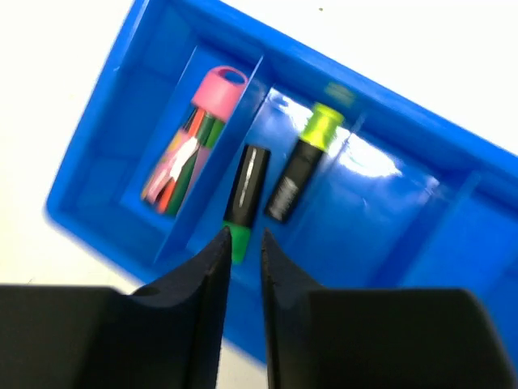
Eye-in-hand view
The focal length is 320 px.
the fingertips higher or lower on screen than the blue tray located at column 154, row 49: Lower.
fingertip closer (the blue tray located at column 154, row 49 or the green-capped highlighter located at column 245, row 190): The green-capped highlighter.
